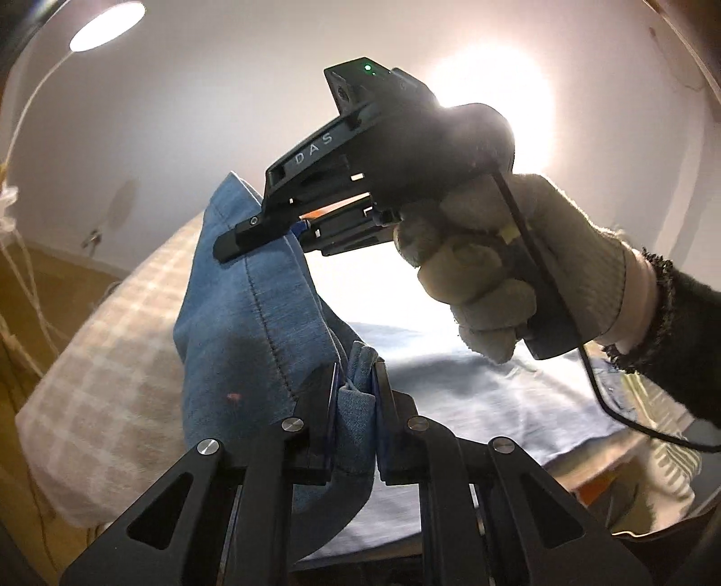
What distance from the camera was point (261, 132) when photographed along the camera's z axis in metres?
0.53

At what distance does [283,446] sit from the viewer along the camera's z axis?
0.214 feet

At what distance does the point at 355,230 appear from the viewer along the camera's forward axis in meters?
0.16

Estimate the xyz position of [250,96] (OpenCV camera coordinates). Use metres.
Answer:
(-0.244, -0.454, 0.471)

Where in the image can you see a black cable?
(592, 381)

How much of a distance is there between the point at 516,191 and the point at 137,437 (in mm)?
281

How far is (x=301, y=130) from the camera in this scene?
1.764 feet

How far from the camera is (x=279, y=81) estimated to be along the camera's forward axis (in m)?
0.46

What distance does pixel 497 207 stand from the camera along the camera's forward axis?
11.4 cm

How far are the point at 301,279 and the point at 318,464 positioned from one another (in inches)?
3.54

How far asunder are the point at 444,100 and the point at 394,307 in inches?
19.62

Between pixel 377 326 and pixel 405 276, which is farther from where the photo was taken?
pixel 405 276

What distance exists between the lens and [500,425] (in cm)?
27.2

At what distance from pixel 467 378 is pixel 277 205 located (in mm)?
300

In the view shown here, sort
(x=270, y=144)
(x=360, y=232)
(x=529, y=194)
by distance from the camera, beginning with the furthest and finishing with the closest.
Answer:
(x=270, y=144), (x=360, y=232), (x=529, y=194)

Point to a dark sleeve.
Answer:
[684, 342]

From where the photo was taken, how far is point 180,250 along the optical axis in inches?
14.29

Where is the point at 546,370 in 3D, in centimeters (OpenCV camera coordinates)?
(33.4, 12.9, 40.8)

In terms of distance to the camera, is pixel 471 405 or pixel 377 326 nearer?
pixel 471 405
